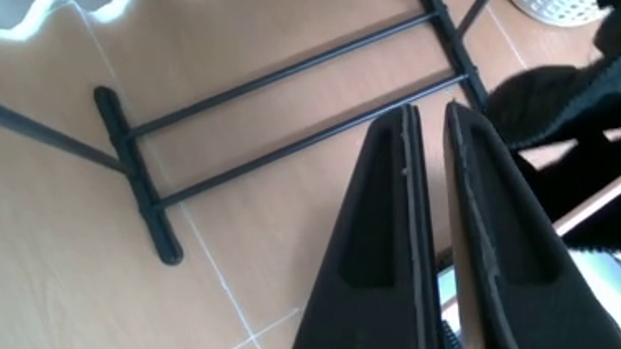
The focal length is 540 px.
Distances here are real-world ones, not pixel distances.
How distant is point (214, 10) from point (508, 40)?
73.6 cm

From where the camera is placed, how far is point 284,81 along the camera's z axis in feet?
4.302

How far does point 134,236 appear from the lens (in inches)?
49.52

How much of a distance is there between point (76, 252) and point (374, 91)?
75.3 cm

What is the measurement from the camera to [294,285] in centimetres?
121.0

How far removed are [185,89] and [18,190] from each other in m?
0.418

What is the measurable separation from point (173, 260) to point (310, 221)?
30.3 cm

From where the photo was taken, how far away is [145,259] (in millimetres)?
1246

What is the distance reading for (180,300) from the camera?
122.1cm

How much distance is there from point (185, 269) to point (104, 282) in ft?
0.555

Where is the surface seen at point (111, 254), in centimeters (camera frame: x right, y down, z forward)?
(-42.4, 17.1, 125.3)

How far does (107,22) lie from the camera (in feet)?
4.475

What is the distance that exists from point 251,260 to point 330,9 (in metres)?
0.641

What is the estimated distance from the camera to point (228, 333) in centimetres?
119.8

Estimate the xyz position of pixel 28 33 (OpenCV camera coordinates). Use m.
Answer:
(-0.657, -0.336, 1.365)

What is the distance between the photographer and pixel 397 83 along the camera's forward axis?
129.5 centimetres

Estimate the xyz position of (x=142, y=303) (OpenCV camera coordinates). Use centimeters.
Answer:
(-35.0, 27.4, 122.5)

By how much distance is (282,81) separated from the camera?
131.1cm
